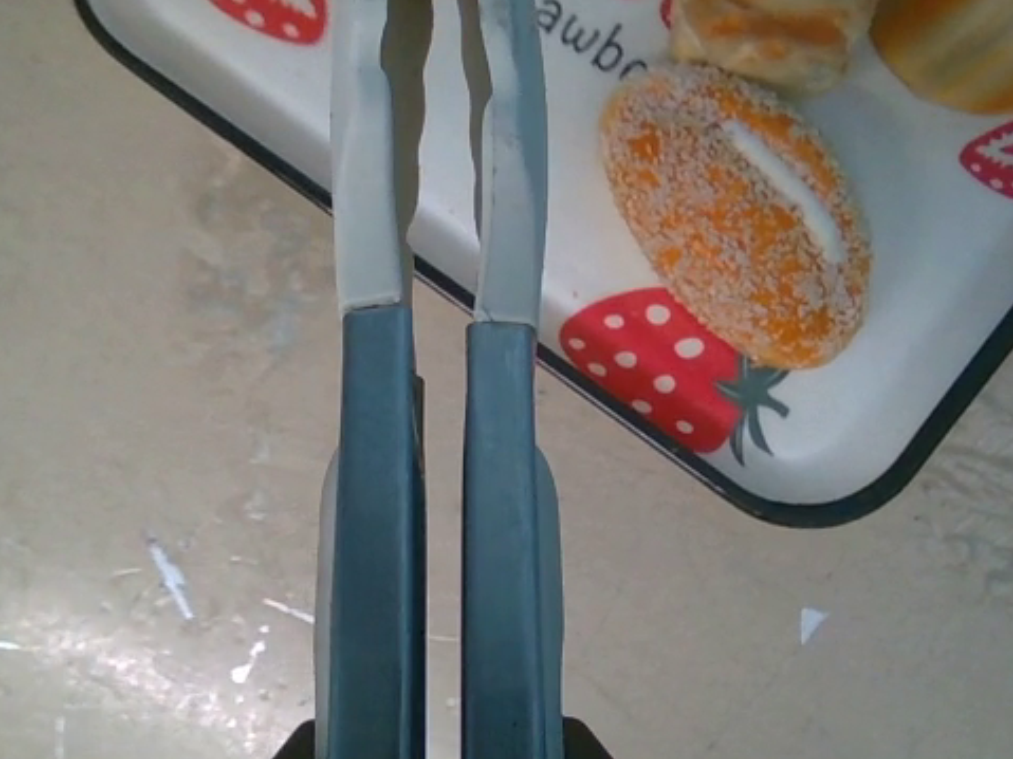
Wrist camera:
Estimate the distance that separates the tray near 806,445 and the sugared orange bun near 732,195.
Best guess: 10.2cm.

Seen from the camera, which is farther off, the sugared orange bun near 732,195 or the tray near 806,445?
The tray is the farther one.

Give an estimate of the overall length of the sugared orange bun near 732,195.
I'd put the sugared orange bun near 732,195 at 10.9cm.

